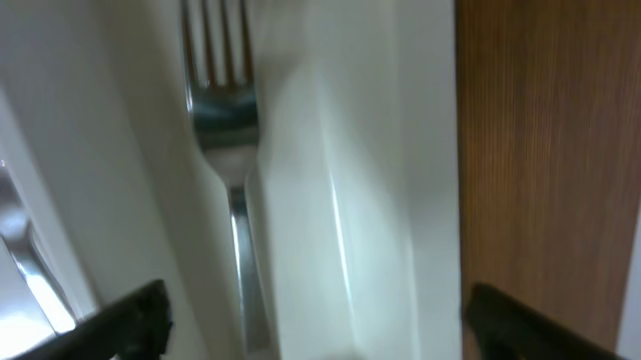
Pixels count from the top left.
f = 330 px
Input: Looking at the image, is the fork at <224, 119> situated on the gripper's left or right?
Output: left
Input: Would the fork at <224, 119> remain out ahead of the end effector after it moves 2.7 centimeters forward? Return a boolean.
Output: true
